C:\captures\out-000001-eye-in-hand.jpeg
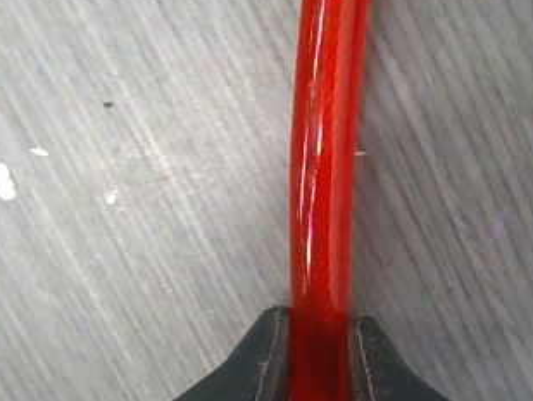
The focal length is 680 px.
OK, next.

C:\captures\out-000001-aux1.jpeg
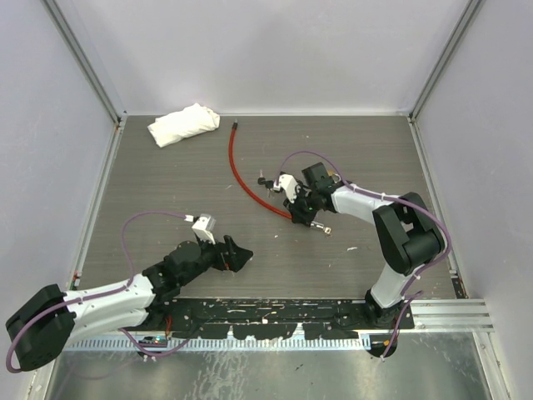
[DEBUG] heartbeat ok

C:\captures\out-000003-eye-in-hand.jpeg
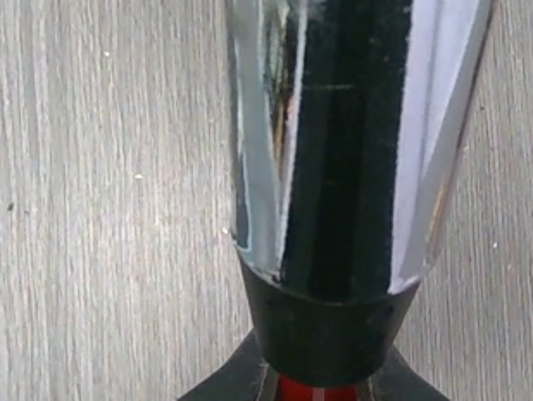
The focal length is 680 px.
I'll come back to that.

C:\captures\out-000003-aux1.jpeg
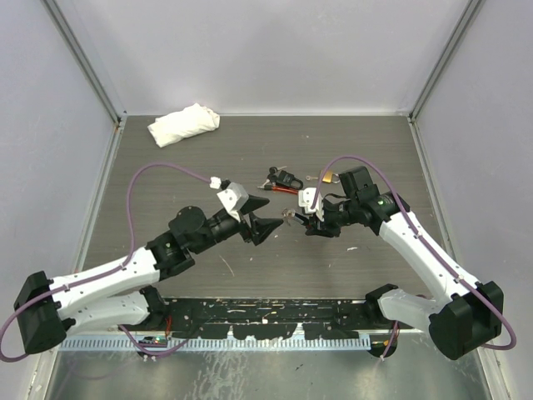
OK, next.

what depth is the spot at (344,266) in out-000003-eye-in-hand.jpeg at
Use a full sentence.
The spot at (344,266) in out-000003-eye-in-hand.jpeg appears at a camera distance of 7.2cm.
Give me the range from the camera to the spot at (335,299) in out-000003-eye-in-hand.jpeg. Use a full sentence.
In camera coordinates, the spot at (335,299) in out-000003-eye-in-hand.jpeg has a depth of 7.6cm.
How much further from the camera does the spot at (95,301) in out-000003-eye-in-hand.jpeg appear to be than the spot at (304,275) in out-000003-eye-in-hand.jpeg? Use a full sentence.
The depth of the spot at (95,301) in out-000003-eye-in-hand.jpeg exceeds that of the spot at (304,275) in out-000003-eye-in-hand.jpeg by 22.5cm.
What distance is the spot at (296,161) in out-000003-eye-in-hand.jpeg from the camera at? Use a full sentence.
The depth of the spot at (296,161) in out-000003-eye-in-hand.jpeg is 6.5cm.
